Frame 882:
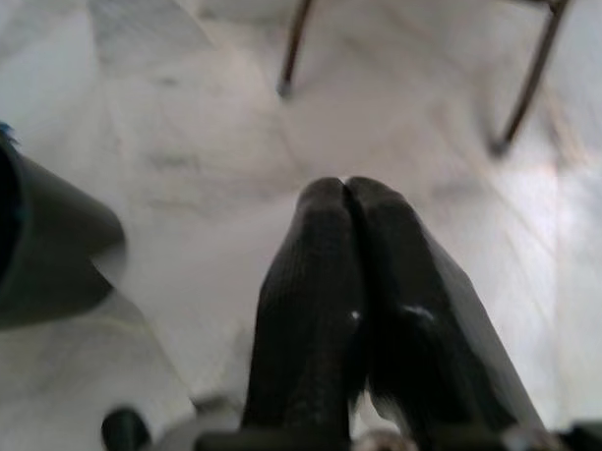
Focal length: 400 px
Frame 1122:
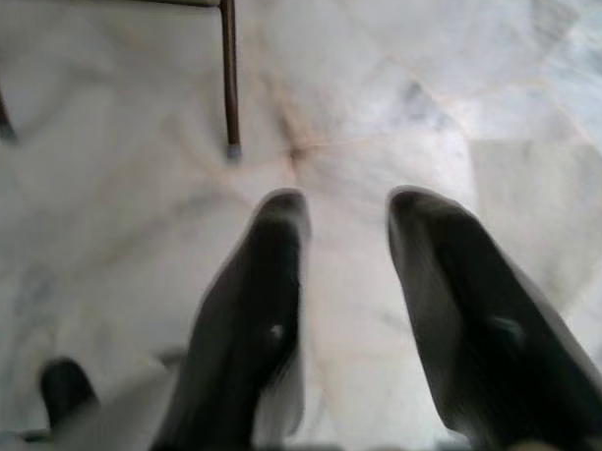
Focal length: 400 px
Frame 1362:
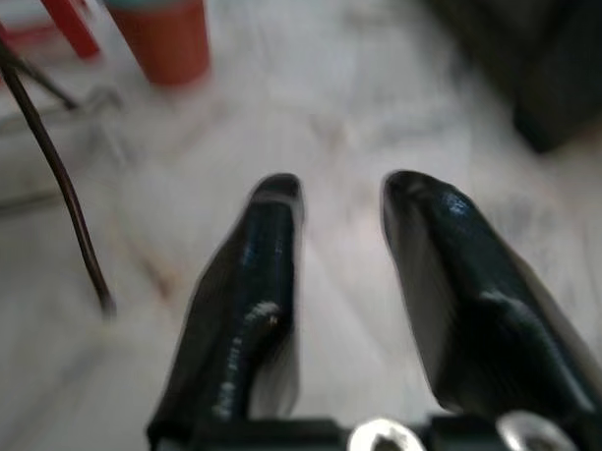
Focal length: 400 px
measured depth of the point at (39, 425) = 0.747m
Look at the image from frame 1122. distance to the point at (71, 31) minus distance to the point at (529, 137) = 0.134m
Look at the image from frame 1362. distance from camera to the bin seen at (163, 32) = 0.892m
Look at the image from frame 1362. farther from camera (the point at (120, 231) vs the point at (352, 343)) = The point at (120, 231)
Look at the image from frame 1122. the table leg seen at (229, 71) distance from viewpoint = 0.622m
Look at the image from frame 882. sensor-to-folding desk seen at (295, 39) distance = 0.720m
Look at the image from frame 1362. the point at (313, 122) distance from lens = 1.055m
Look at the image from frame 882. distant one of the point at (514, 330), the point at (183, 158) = The point at (183, 158)
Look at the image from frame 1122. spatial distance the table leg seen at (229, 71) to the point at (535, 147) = 0.542m
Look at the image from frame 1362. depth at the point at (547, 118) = 0.846m
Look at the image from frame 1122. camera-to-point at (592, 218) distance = 0.678m
